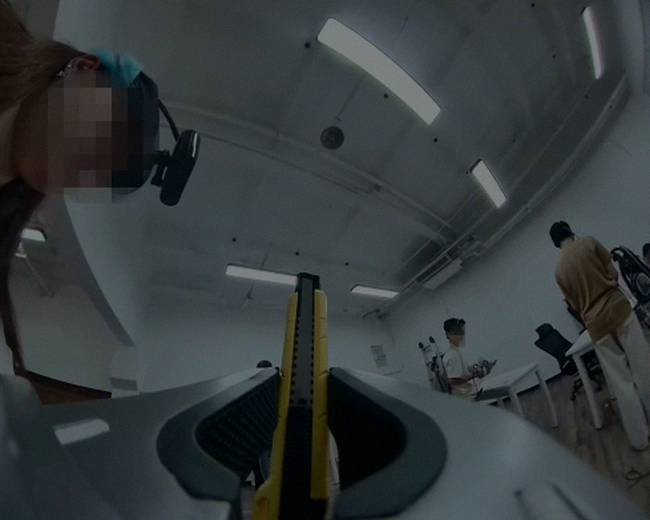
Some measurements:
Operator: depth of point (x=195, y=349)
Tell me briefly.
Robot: Maybe 2.55m.
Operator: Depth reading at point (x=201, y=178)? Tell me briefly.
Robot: Close to 1.90m.
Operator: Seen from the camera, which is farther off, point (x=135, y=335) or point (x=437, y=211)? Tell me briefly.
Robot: Point (x=437, y=211), by depth.
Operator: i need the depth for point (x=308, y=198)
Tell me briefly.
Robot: Looks like 2.50m.
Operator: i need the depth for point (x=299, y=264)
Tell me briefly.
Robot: Roughly 3.31m.
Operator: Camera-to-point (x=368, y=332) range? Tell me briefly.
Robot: 4.55m or so.
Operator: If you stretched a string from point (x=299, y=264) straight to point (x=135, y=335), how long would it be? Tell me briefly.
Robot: Somewhere around 2.74m.
